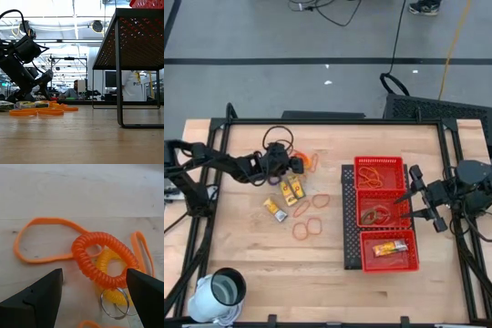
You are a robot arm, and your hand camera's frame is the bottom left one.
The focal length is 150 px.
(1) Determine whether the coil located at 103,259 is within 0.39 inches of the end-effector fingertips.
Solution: Nope.
